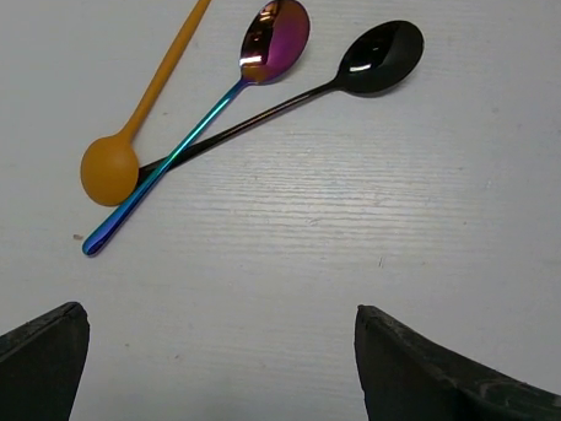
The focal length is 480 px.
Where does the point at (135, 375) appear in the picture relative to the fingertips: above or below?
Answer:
In the picture, the point at (135, 375) is below the fingertips.
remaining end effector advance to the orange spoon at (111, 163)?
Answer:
The orange spoon at (111, 163) is 164 mm ahead.
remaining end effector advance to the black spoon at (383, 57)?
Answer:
The black spoon at (383, 57) is 201 mm ahead.
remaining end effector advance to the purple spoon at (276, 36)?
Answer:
The purple spoon at (276, 36) is 215 mm ahead.
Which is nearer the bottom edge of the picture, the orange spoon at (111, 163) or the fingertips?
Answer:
The fingertips are nearer the bottom of the picture than the orange spoon at (111, 163).
